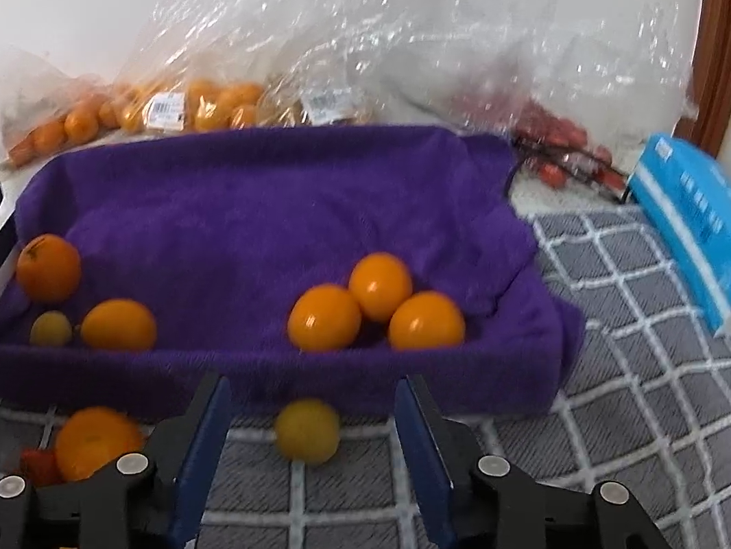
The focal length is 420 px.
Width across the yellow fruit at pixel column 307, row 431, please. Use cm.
2.7 cm
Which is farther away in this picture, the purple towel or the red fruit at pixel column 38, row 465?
the purple towel
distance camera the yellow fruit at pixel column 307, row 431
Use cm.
15.5 cm
